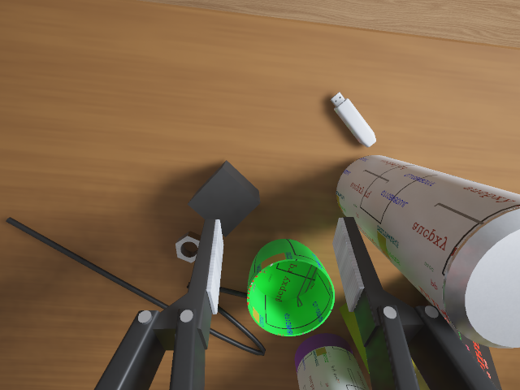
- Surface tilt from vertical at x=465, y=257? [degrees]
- Approx. 45°.
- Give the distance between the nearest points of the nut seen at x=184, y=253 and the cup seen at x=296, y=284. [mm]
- Approx. 37 mm.
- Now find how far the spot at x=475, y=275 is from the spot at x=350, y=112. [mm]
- Approx. 136 mm.
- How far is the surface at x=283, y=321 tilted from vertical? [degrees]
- Approx. 2°.
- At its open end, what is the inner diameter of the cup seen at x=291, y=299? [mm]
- Approx. 57 mm.
